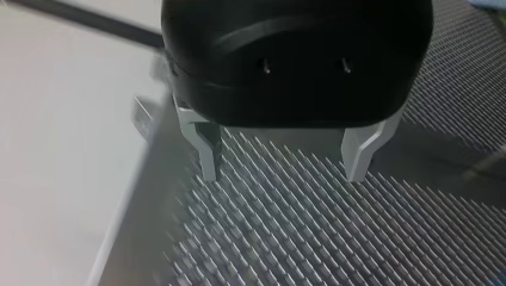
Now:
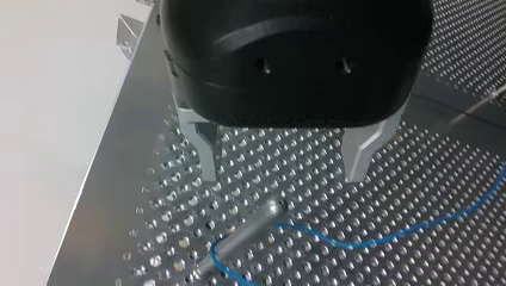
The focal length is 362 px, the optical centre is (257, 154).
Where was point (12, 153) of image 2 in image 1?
[31, 251]
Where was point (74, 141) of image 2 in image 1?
[92, 232]
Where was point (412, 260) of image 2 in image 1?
out of view
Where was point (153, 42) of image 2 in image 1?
[169, 124]
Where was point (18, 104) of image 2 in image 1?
[38, 197]
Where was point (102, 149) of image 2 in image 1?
[120, 242]
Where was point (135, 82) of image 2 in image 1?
[152, 167]
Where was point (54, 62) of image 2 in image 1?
[73, 150]
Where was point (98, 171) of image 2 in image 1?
[116, 265]
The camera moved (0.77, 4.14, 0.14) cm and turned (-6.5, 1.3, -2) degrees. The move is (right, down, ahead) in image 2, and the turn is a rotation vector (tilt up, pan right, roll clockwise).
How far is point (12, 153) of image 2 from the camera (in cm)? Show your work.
In image 1: (31, 251)
Lens distortion: small
With the camera's turn undone = (31, 251) rotated by (6.5, -1.3, 2) degrees = (22, 201)
Disparity in y = 201 − 153 = 48 px
Pixels from centre = 201 − 154 = 47 px
Depth = (focal length × move down − pixels from centre × move ahead) ÷ disparity = (362 × 4.14 − 47 × 0.14) ÷ 48 = (1498.68 − 6.58) ÷ 48 = 1492.1 ÷ 48 = 31.1 cm
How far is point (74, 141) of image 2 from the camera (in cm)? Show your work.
In image 1: (92, 232)
Lens distortion: small
With the camera's turn undone = (92, 232) rotated by (6.5, -1.3, 2) degrees = (83, 185)
Disparity in y = 185 − 141 = 44 px
Pixels from centre = 185 − 154 = 31 px
Depth = (focal length × move down − pixels from centre × move ahead) ÷ disparity = (362 × 4.14 − 31 × 0.14) ÷ 44 = (1498.68 − 4.34) ÷ 44 = 1494.34 ÷ 44 = 34.0 cm
